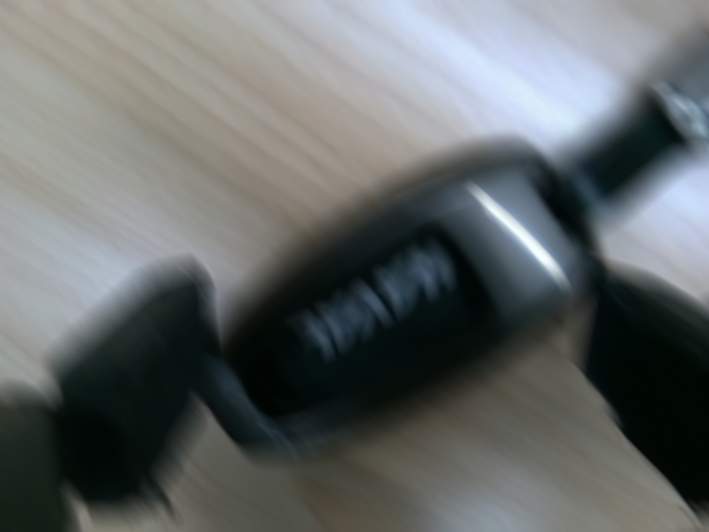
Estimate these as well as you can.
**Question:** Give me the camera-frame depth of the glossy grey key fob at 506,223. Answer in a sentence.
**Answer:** The glossy grey key fob at 506,223 sits about 3.8 inches away.

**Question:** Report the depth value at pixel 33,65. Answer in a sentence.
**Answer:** I'd say 4.5 inches.

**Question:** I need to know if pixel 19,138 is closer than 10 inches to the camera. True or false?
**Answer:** True

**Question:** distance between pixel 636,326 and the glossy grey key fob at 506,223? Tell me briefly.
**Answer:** Around 1.2 inches.

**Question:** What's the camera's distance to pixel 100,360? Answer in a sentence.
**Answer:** I'd say 2.4 inches.

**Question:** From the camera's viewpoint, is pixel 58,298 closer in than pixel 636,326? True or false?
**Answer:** False

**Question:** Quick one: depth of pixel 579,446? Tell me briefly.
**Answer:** Maybe 4.5 inches.

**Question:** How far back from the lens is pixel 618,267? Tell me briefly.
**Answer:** 4.2 inches, roughly.

